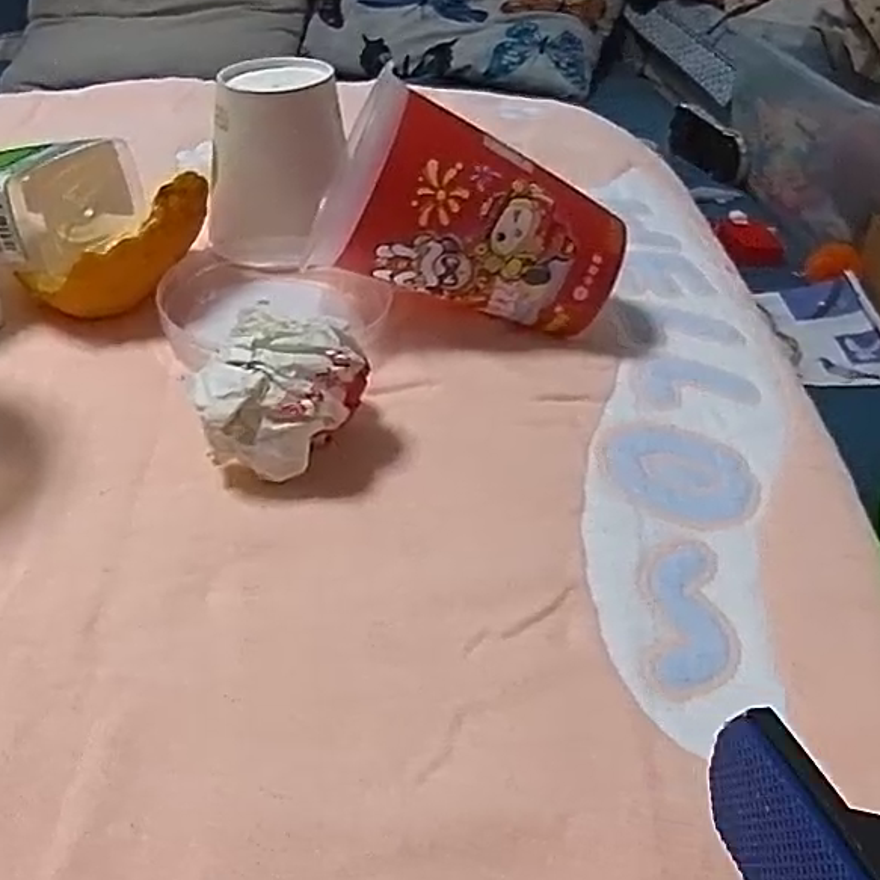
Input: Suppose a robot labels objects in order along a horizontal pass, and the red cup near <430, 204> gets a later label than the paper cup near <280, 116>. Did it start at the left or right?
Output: left
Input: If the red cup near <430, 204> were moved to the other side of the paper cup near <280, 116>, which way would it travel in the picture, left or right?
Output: left
